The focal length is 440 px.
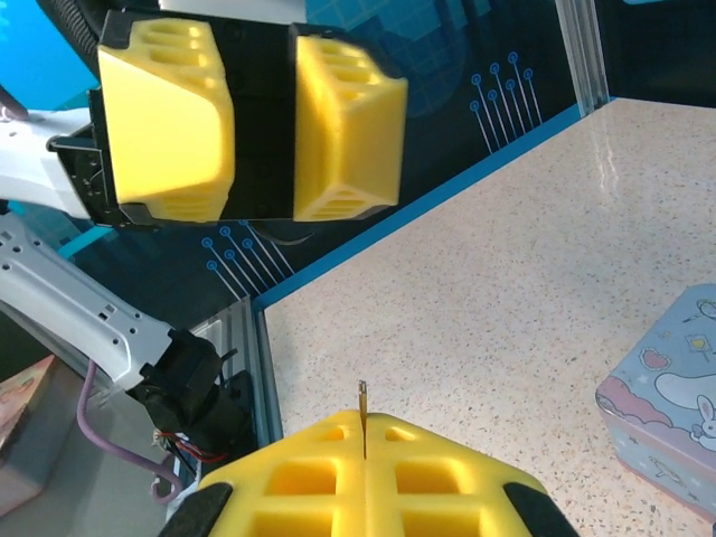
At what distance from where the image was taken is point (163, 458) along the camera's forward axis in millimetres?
550

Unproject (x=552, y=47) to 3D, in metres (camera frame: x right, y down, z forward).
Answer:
(0.336, -0.394, 0.758)

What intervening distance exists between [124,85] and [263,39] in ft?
0.24

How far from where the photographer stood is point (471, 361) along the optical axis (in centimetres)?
45.3

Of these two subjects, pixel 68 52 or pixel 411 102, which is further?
pixel 411 102

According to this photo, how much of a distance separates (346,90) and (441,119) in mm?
713

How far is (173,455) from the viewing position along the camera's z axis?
20.96 inches

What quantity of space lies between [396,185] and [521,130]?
0.79 metres

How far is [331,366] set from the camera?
1.800 feet

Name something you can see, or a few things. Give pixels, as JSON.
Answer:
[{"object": "key", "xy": [363, 398]}]

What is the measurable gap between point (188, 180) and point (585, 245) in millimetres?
511

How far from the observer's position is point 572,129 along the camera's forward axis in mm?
730

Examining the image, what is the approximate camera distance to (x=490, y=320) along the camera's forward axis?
0.48 metres

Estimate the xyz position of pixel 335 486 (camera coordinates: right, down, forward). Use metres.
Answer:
(-0.004, 0.034, 0.069)

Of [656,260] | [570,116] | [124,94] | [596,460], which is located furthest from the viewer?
[570,116]

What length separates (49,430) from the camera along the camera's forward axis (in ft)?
2.23

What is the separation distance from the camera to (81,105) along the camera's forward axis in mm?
619

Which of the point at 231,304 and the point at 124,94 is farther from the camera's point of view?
the point at 231,304
